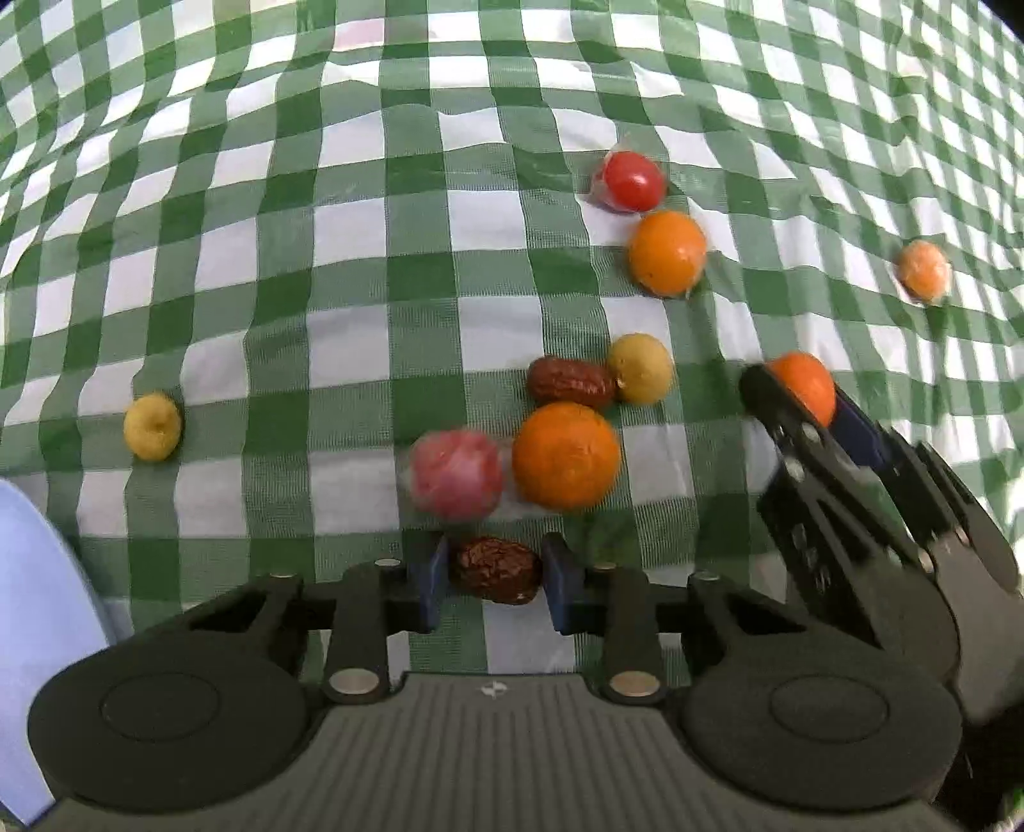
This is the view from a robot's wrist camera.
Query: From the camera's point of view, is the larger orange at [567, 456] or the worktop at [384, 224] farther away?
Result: worktop
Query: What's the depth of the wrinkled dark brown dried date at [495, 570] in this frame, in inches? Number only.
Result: 5.2
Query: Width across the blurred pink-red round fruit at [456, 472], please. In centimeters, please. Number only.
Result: 3.2
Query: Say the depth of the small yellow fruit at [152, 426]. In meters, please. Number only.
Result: 0.151
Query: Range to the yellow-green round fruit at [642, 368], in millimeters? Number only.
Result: 167
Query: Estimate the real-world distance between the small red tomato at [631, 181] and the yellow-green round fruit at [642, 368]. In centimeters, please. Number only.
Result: 8.9
